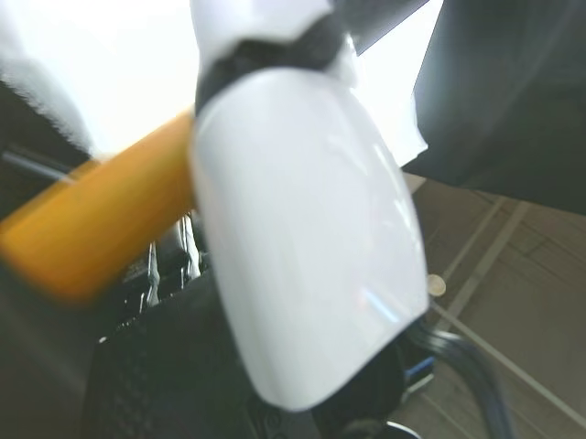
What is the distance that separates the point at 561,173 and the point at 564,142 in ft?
0.539

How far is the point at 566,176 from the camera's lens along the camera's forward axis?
1037 mm

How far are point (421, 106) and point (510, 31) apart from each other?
23.9 cm

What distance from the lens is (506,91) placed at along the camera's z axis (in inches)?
31.40

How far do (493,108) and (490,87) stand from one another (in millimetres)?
76

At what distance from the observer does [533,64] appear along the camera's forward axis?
28.78 inches

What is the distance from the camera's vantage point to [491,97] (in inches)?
32.12

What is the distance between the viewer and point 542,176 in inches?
41.47

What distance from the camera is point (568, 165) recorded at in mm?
993

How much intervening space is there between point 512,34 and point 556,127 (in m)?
0.354

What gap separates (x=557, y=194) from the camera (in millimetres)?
1124

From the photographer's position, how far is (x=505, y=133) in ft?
3.026

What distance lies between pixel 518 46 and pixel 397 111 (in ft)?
1.196

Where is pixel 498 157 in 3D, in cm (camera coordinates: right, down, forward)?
(66.5, -30.5, 101.4)

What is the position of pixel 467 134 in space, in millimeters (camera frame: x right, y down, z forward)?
(518, -356, 945)

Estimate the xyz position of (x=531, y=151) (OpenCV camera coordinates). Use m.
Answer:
(0.747, -0.314, 0.968)

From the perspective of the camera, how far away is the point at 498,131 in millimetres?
915
